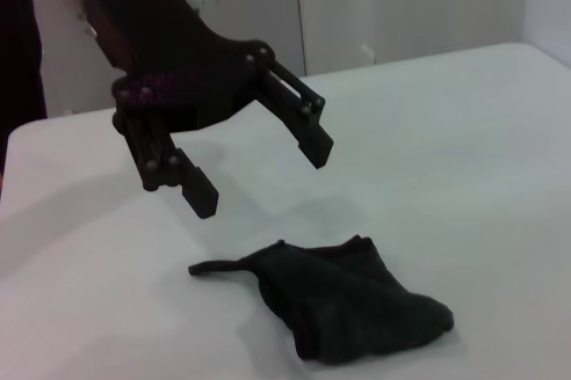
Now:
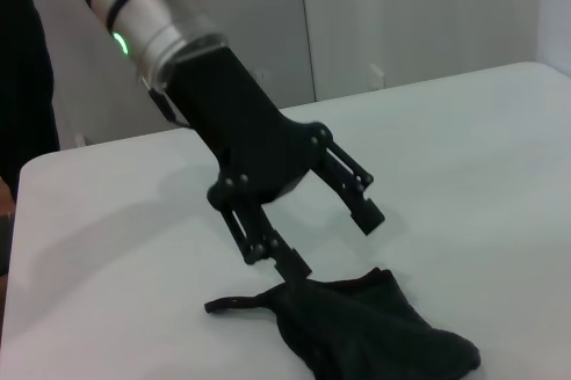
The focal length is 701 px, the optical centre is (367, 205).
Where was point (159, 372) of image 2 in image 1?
[142, 330]
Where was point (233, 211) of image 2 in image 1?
moved
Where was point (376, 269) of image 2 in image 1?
[357, 236]
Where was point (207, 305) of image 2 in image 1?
[190, 268]
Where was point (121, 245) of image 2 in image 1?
[106, 209]
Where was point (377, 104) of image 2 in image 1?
[364, 79]
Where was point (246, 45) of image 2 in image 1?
[237, 22]
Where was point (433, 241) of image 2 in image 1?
[413, 211]
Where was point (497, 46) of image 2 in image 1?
[485, 27]
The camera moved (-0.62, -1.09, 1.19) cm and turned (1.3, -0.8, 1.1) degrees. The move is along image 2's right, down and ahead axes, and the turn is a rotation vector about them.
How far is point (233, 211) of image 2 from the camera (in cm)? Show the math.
In image 1: it moved, so can't triangulate
Depth by eye ≈ 39.0 cm
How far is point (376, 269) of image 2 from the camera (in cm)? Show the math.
In image 1: (357, 236)
Lens distortion: small
Corrected for the turn = (357, 236) rotated by (-1.3, 0.8, -1.1) degrees = (368, 252)
Disparity in y = 252 - 269 = -17 px
Pixels from centre = 252 - 205 = 47 px
Depth = (focal length · move down - pixels from centre · move ahead) / disparity = (701 · (-1.09) - 47 · 1.19) / (-17) = (-764.09 - 55.93) / (-17) = -820.02 / (-17) = 48.2 cm
